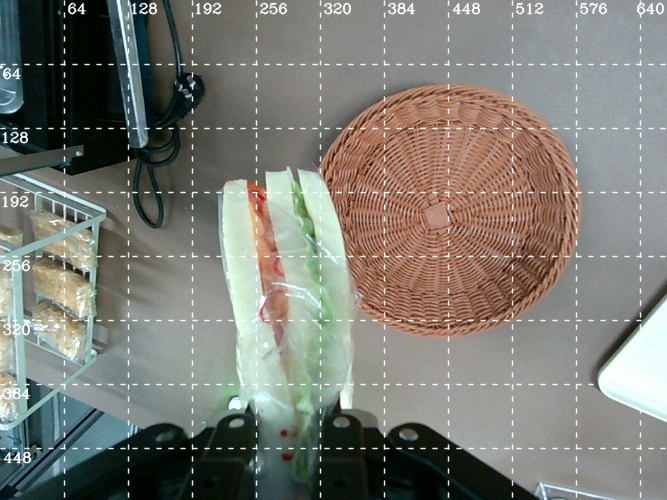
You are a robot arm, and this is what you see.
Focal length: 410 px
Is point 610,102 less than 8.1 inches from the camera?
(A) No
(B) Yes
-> A
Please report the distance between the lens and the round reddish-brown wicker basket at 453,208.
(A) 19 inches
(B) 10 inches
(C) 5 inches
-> A
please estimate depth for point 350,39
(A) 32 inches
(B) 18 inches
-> B
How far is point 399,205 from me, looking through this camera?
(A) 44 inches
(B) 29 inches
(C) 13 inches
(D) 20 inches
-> D
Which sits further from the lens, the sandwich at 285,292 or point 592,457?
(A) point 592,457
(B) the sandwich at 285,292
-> A
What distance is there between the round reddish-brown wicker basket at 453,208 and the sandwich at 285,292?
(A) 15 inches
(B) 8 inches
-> A
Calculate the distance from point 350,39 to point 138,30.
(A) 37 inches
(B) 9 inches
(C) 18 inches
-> B
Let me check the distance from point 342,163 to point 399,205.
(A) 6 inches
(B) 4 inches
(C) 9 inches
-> B
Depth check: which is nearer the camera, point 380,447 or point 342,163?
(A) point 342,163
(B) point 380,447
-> B
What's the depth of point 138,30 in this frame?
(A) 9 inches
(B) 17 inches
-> B
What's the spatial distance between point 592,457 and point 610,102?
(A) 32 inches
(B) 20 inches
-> B
